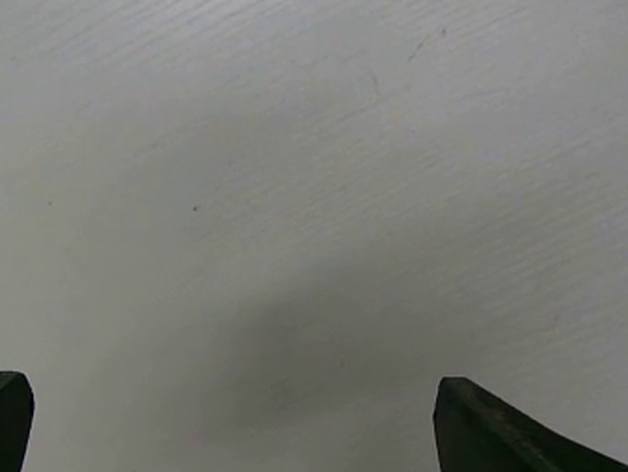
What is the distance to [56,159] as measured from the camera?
0.921ft

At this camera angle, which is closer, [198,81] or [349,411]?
[198,81]

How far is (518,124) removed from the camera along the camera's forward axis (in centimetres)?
27.6

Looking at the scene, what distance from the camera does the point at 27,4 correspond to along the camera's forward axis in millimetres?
269

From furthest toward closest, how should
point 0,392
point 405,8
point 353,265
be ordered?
1. point 353,265
2. point 405,8
3. point 0,392

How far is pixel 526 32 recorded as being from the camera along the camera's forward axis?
270mm

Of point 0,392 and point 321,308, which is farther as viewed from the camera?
point 321,308

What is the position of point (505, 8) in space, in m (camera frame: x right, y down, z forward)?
(0.066, -0.078, 0.268)

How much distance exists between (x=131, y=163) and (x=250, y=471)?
0.139 m

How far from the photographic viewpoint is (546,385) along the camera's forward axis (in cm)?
29.8

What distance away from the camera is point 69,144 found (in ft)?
0.917

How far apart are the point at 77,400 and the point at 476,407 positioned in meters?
0.224

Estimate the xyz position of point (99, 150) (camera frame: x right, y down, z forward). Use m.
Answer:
(-0.083, -0.033, 0.280)

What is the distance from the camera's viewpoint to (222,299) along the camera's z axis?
292mm

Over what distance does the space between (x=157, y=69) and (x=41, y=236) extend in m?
0.081

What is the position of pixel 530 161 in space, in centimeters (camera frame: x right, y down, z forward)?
(7.9, -2.7, 27.9)

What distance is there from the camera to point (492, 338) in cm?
29.4

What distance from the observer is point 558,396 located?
29.8 cm

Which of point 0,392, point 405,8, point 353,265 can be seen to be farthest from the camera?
point 353,265

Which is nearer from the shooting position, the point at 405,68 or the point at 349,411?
the point at 405,68

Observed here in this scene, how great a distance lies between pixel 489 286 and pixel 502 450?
0.185 meters

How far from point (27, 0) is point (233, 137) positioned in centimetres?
9.0
